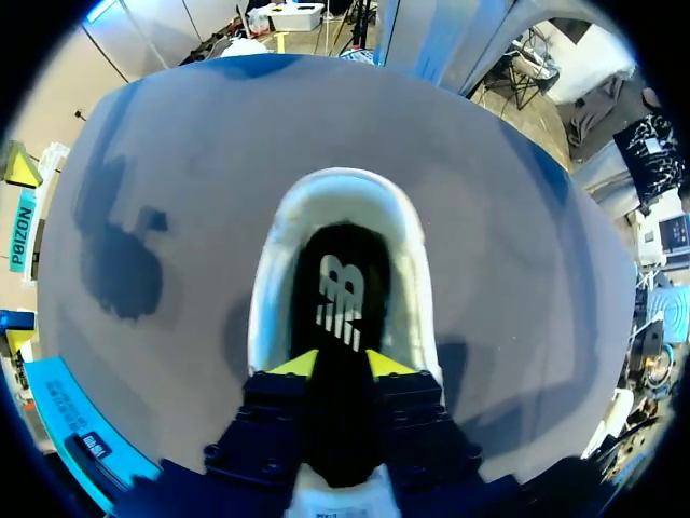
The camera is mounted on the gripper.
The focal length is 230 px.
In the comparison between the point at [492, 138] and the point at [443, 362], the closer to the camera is the point at [443, 362].
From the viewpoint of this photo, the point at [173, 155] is 19 centimetres away.
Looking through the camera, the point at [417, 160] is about 20 centimetres away.
